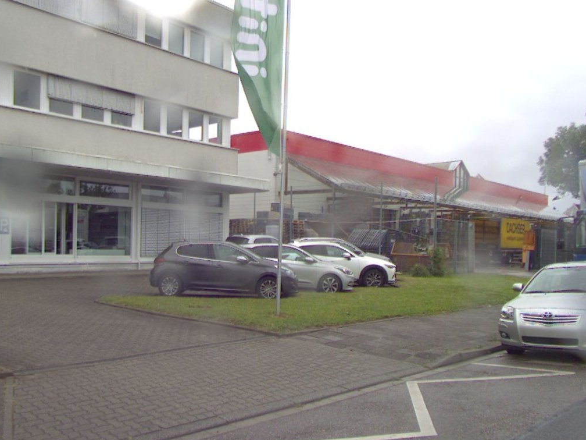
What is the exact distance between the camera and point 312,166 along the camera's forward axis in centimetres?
4492

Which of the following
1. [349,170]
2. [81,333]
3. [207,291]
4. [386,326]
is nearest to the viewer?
[81,333]

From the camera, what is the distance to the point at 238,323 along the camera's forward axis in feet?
33.1

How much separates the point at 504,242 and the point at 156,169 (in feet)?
115

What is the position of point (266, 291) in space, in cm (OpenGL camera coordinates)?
(-68, -173, -1460)

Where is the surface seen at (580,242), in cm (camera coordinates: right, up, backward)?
(608, -50, -1376)

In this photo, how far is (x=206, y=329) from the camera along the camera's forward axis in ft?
31.5

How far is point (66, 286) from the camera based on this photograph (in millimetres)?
15604

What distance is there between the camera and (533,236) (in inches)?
1792

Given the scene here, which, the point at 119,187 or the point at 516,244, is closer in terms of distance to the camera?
the point at 119,187

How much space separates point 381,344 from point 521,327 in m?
2.06

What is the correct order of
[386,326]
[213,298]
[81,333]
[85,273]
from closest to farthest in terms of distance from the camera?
[81,333] → [386,326] → [213,298] → [85,273]

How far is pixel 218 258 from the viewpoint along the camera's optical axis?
47.9ft

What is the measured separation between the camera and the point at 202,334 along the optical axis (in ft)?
29.8

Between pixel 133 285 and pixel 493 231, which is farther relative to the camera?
pixel 493 231

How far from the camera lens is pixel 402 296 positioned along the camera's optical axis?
1581 centimetres

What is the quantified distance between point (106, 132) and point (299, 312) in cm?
1439

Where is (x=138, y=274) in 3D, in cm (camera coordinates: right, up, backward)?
(-590, -199, -2141)

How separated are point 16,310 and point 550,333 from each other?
922 centimetres

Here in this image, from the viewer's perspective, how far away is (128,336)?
28.0ft

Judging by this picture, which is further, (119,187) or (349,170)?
(349,170)

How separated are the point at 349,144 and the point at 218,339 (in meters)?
39.9

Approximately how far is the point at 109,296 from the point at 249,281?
3537 mm
